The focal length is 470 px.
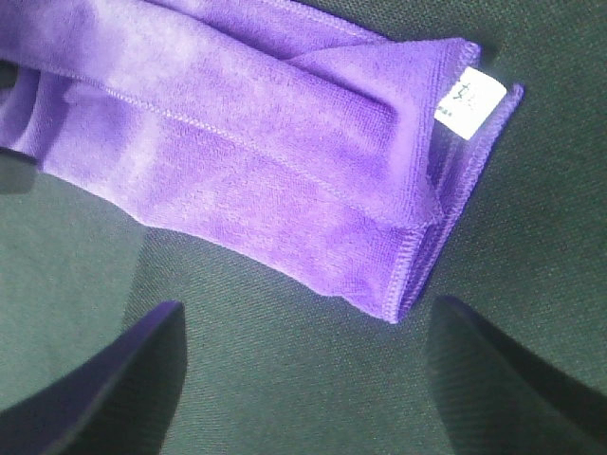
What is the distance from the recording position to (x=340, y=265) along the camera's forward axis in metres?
0.215

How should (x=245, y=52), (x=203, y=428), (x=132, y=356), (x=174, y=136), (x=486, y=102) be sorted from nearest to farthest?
(x=132, y=356)
(x=486, y=102)
(x=245, y=52)
(x=174, y=136)
(x=203, y=428)

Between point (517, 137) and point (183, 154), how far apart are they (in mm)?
154

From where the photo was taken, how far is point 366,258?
0.208 metres

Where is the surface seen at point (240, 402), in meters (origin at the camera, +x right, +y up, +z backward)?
(-0.036, -0.109, -0.271)

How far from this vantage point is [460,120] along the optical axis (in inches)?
7.50

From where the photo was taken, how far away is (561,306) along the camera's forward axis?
195mm

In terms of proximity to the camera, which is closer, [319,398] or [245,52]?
[245,52]

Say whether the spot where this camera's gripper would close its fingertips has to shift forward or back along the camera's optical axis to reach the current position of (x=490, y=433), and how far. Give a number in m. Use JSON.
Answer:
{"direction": "back", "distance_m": 0.033}

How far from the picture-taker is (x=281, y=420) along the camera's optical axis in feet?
0.859

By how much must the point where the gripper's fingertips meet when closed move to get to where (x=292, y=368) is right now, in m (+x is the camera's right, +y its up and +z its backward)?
(-0.006, -0.052, -0.133)

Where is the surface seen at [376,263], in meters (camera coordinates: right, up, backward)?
(0.031, -0.022, -0.205)

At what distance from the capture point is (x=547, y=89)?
18.3 centimetres

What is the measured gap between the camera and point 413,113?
0.187 meters

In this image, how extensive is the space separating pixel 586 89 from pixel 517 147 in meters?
0.031

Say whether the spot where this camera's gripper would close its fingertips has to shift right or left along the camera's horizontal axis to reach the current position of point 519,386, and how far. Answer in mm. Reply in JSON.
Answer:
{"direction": "right", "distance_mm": 35}

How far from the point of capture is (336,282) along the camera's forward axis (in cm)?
21.6

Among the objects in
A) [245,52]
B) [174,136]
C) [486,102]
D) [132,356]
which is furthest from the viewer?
[174,136]

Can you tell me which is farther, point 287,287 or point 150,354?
point 287,287

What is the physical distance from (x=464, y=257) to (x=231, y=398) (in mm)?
156

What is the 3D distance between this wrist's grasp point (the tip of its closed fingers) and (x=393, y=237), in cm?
9.2

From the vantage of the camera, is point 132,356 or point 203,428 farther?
point 203,428

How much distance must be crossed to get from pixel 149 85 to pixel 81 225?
0.114m

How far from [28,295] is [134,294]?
0.319ft

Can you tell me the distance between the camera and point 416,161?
0.188 m

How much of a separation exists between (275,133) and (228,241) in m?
0.062

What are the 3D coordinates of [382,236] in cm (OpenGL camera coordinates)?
(3.4, -1.1, -20.5)
